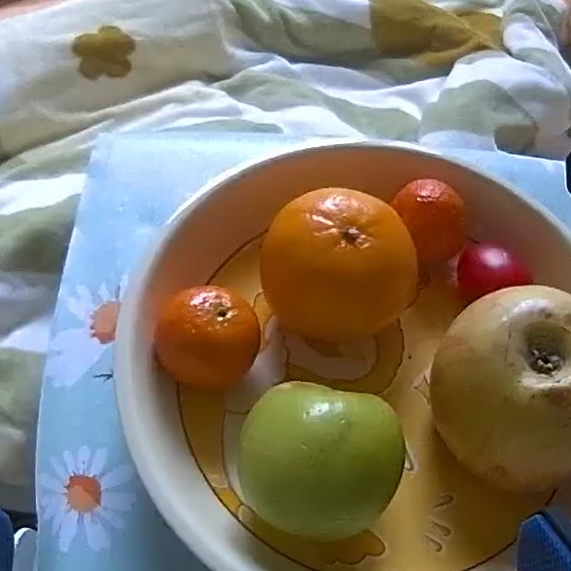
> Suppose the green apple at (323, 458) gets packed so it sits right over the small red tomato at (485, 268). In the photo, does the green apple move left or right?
Right
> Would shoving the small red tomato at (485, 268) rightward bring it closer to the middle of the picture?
No
